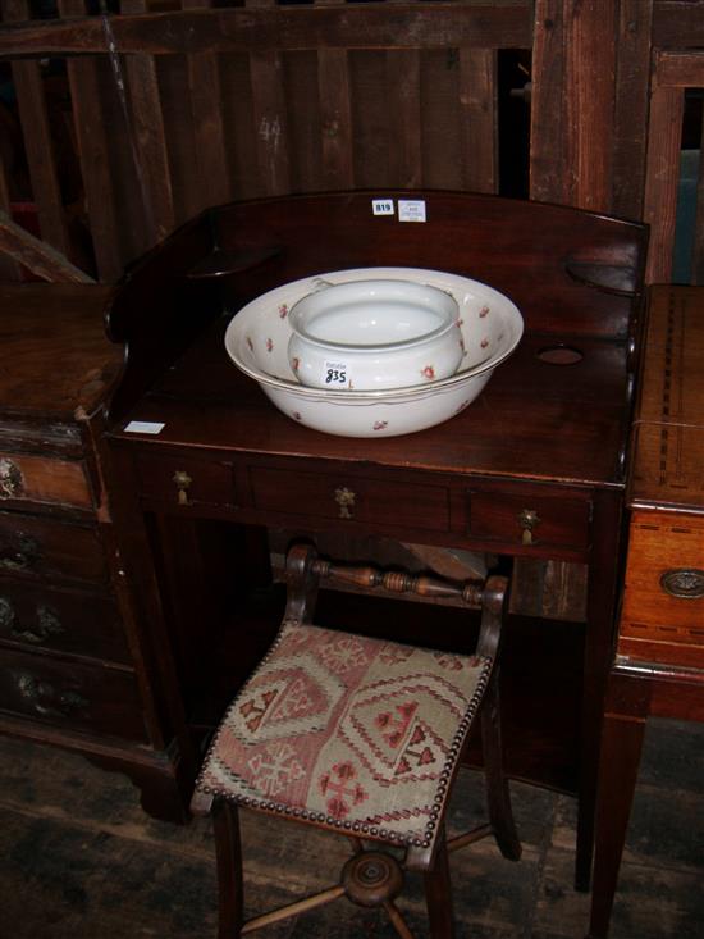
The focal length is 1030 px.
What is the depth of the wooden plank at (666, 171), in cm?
186.4
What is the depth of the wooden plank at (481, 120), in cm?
193.4
